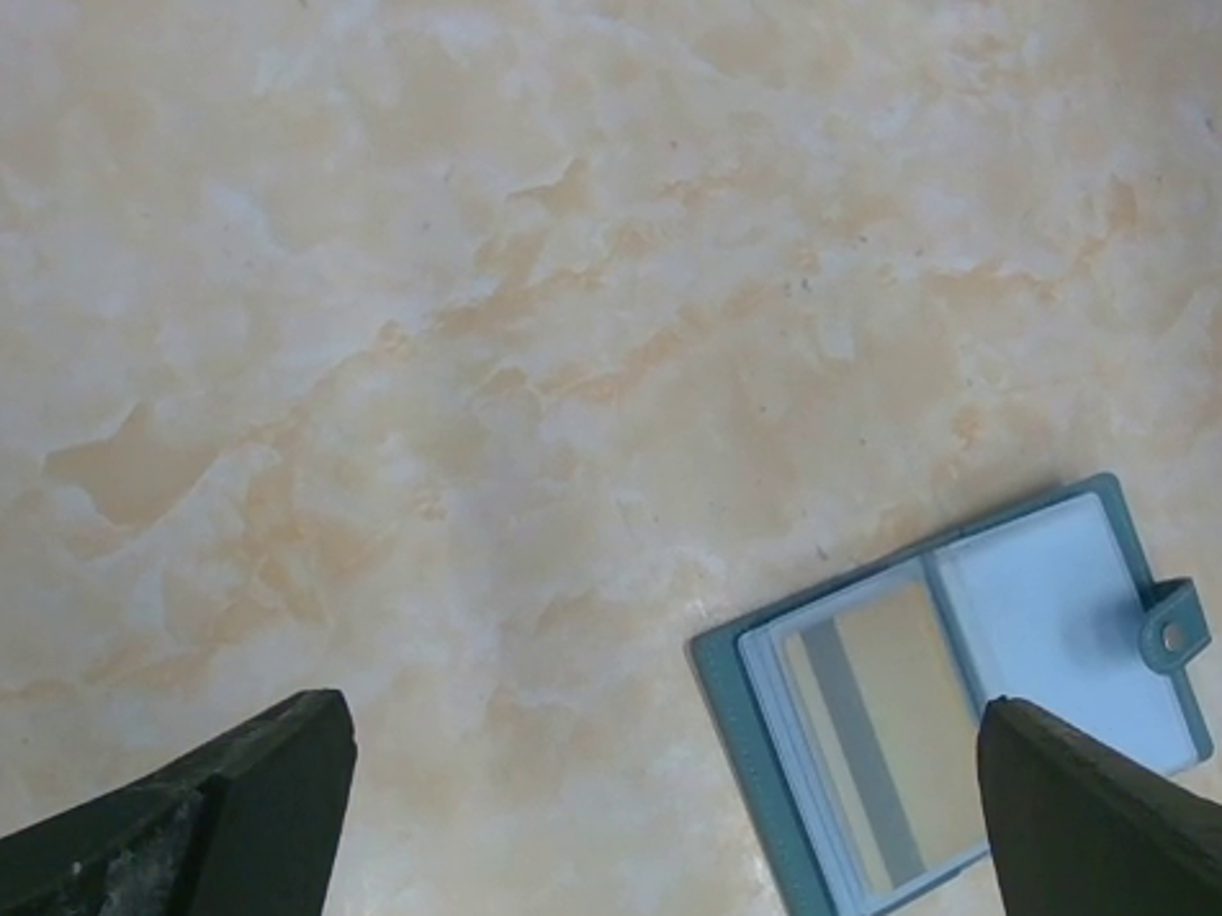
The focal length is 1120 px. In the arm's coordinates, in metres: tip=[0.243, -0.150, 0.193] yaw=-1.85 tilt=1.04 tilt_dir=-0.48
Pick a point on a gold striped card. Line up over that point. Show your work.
Gold striped card: pixel (888, 742)
Where the gripper would land: (459, 733)
Gap right in the image ≈ 0.132 m
Gap up in the image ≈ -0.003 m
Image right, in the arm's axes = (cos(yaw), sin(yaw)) = (cos(-1.85), sin(-1.85)) = (-0.276, -0.961)
Image up, in the arm's axes = (-sin(yaw), cos(yaw)) = (0.961, -0.276)
Move = gap right × image right + gap up × image up = 0.132 × (-0.276, -0.961) + (-0.003) × (0.961, -0.276) = (-0.039, -0.126) m
New position = tip + move = (0.243, -0.150) + (-0.039, -0.126) = (0.204, -0.276) m
Distance to move = √((-0.039)² + (-0.126)²) = 0.132 m
Lined up already (within 0.02 m)? 0.132 ≥ 0.02, so no
